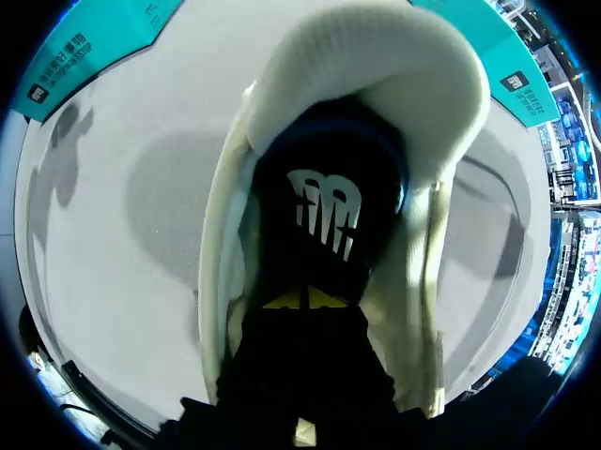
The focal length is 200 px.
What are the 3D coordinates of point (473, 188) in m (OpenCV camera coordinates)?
(0.191, -0.031, 0.164)

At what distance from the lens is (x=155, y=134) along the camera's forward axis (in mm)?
120

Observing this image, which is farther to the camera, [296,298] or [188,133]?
[188,133]

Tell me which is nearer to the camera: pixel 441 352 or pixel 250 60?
pixel 250 60

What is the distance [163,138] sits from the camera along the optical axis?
12.1 centimetres

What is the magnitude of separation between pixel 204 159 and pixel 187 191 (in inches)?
1.03

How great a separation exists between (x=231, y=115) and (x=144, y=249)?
0.13 meters

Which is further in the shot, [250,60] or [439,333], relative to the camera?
[439,333]

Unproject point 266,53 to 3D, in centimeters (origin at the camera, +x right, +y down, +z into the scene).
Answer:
(-3.5, -14.7, 13.3)

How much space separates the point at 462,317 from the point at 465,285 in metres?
0.05

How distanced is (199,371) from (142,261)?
0.11 meters

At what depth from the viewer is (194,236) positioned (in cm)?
12.6

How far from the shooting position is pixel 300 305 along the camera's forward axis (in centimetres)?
8.2

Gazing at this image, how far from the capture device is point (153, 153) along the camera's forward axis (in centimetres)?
12.0

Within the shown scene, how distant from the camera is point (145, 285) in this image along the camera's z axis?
118 mm

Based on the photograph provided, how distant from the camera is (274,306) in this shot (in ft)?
0.27

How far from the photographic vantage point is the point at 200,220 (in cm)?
12.6
